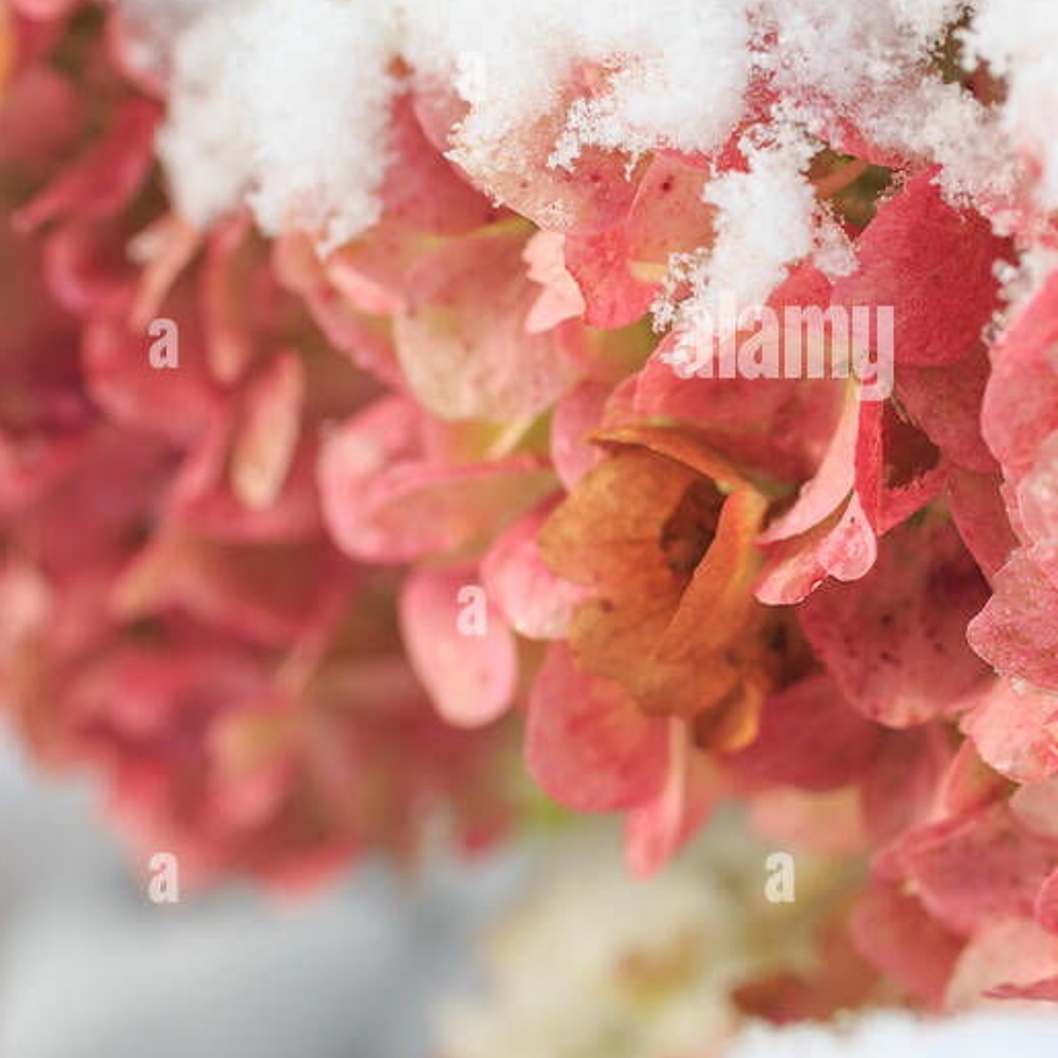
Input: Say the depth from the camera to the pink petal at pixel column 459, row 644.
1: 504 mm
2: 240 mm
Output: 2
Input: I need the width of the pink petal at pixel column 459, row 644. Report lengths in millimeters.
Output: 9 mm
